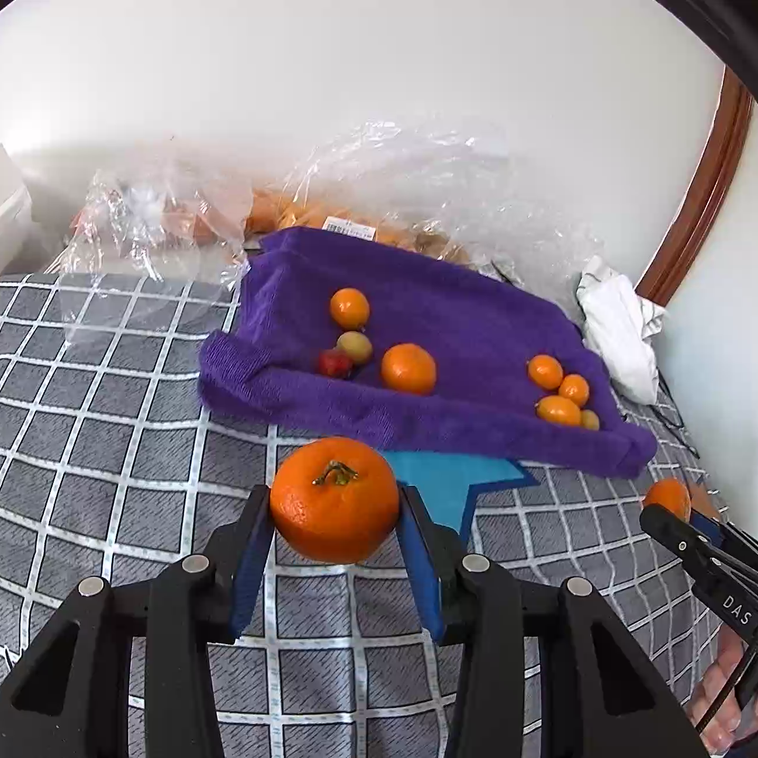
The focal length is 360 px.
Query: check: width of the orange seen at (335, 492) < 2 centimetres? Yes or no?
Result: No.
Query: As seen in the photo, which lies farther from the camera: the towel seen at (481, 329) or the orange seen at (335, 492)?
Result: The towel.
